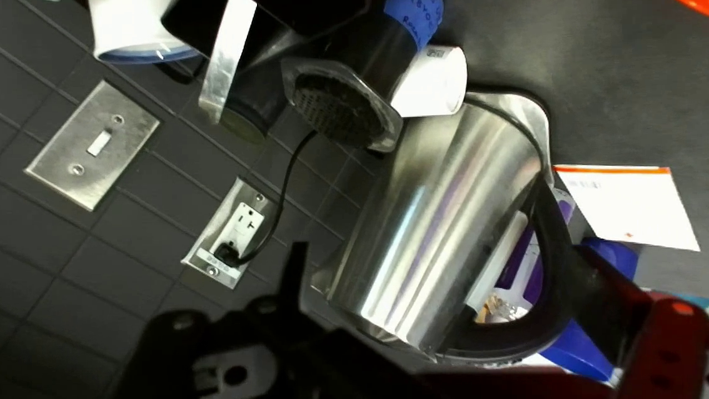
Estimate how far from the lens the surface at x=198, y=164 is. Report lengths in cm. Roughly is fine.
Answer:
50 centimeters
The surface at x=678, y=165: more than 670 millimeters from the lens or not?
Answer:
Nope
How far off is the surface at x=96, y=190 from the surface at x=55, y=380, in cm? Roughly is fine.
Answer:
18 centimeters
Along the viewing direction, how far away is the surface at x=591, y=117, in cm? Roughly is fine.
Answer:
40 centimeters
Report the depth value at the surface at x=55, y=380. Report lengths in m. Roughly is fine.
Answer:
0.43 meters
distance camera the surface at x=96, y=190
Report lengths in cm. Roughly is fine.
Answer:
45 centimeters
